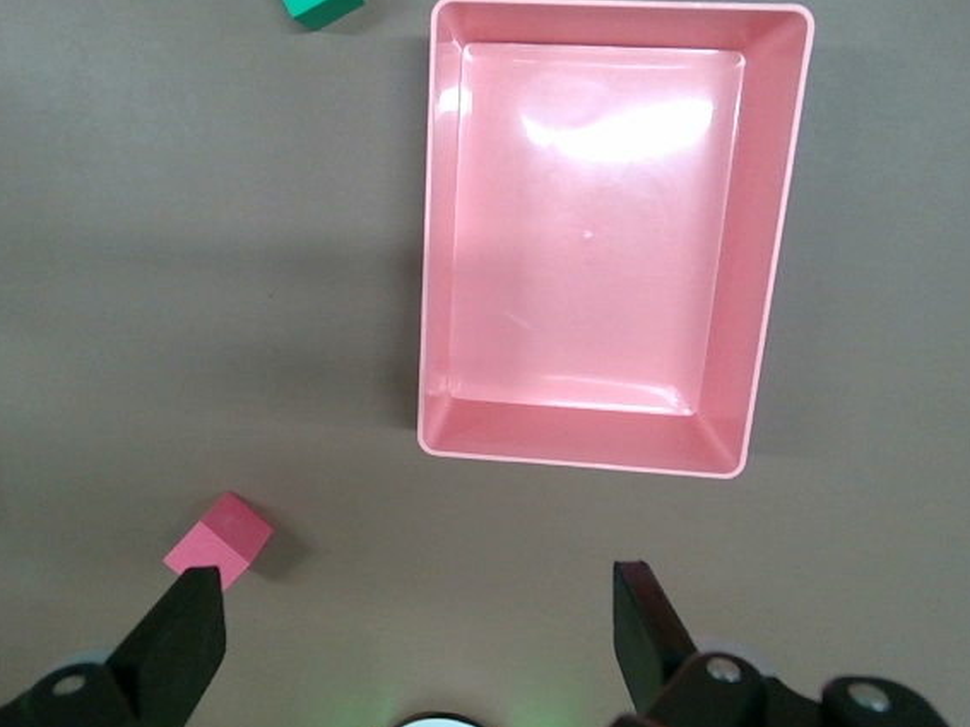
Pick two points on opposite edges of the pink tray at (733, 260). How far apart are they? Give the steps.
True size ≈ 32.4 cm
Edges: (606, 467), (622, 2)
Apparent size = sqrt((622 - 606)^2 + (467 - 2)^2) = 465 px
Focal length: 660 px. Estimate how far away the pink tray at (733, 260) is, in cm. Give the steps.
Distance from the camera = focal length * true size / apparent size = 660 * 32.4 / 465 = 46.0 cm
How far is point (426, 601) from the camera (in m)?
0.653
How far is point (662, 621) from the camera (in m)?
0.119
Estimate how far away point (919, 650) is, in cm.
60.8
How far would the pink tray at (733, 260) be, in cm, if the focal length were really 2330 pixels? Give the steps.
Distance from the camera = focal length * true size / apparent size = 2330 * 32.4 / 465 = 162.3 cm
